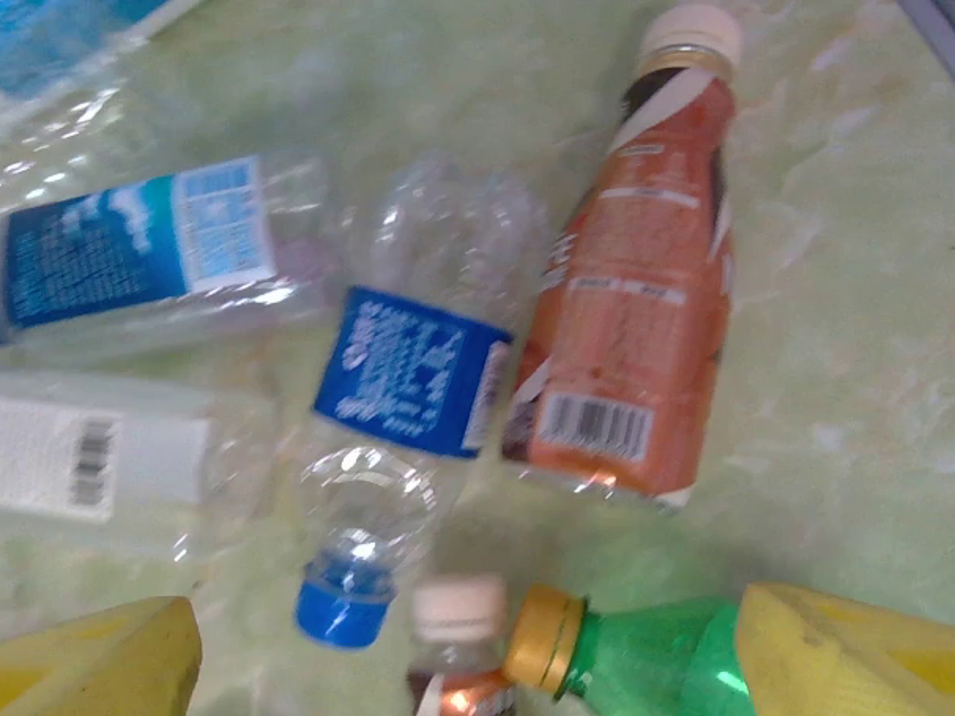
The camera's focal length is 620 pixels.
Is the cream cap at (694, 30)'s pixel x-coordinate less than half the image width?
No
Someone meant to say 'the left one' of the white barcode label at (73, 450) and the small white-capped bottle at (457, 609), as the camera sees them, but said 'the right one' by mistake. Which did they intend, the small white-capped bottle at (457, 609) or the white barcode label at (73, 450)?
The white barcode label
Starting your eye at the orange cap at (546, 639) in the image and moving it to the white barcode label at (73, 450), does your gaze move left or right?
Left
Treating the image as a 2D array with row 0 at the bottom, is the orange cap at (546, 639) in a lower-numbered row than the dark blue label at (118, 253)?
Yes
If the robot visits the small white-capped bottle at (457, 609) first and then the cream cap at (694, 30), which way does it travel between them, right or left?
Right
